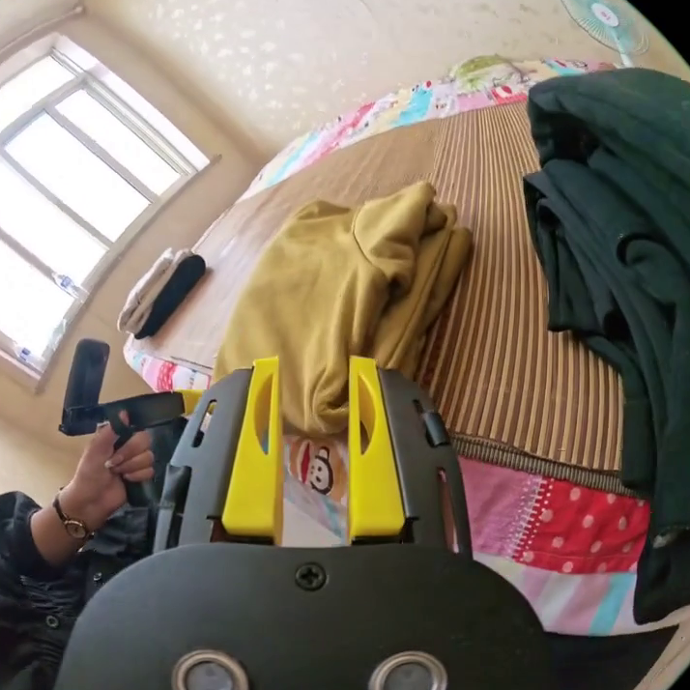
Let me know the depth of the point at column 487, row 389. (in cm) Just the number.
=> 19
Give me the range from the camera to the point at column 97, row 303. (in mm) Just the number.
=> 1100
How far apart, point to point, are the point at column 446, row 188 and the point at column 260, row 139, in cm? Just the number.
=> 185
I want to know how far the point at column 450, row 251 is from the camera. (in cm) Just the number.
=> 25
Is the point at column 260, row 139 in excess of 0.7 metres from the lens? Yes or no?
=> yes
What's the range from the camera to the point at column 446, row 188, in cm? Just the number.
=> 36
